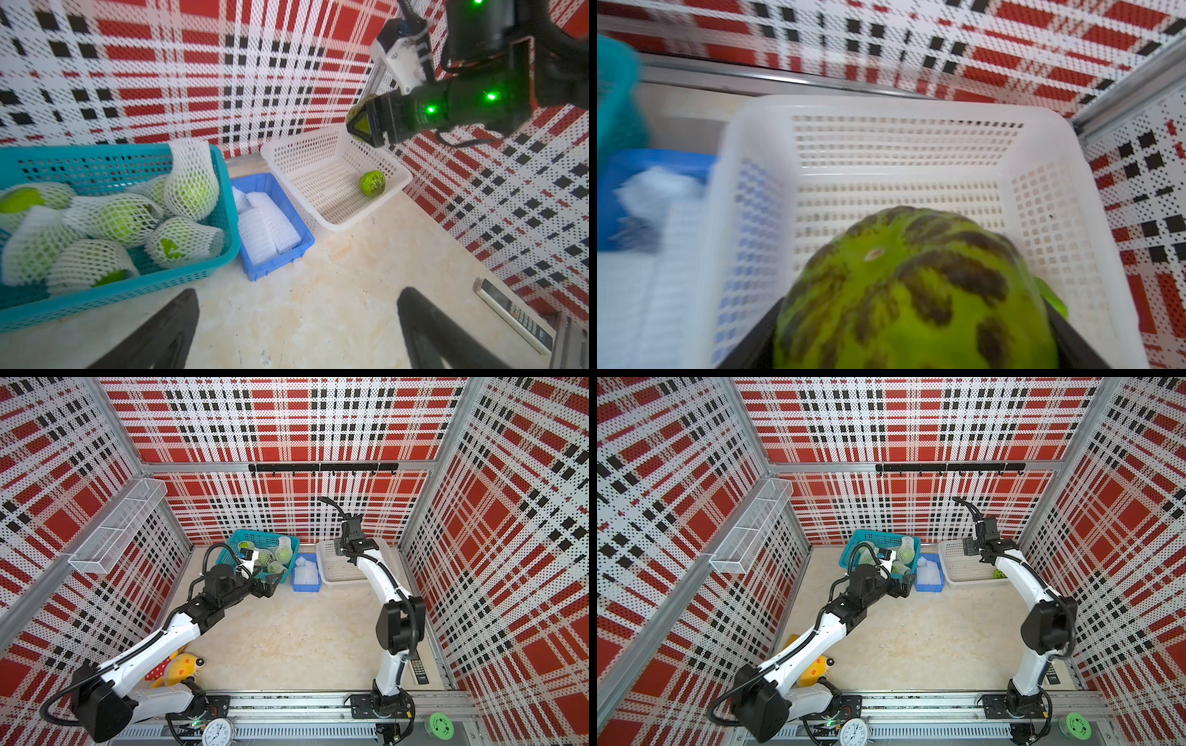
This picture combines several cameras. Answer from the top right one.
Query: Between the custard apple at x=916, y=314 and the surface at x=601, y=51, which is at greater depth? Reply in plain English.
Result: From the camera's viewpoint, the farther of the custard apple at x=916, y=314 and the surface at x=601, y=51 is the surface at x=601, y=51.
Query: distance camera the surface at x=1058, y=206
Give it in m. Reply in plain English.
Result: The surface at x=1058, y=206 appears at a camera distance of 0.307 meters.
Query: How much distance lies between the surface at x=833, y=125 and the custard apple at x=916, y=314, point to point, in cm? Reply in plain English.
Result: The direct distance between the surface at x=833, y=125 and the custard apple at x=916, y=314 works out to 25.3 centimeters.
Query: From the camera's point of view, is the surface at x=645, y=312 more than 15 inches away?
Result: no
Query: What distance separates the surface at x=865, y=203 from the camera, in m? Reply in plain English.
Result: Along the camera's viewing axis, the surface at x=865, y=203 is 0.348 meters out.
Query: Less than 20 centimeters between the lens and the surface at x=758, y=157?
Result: no
